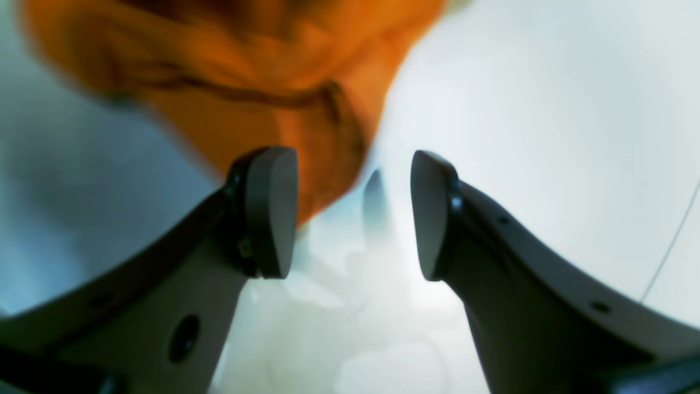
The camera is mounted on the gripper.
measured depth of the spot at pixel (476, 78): 0.144 m.
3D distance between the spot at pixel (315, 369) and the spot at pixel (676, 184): 0.219 m.
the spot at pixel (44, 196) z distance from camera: 0.146 m.
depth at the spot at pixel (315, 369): 0.167 m.
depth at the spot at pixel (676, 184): 0.156 m.
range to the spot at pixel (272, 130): 0.131 m.
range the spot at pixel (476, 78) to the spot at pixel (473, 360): 0.151 m.
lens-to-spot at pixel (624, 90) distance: 0.147 m.
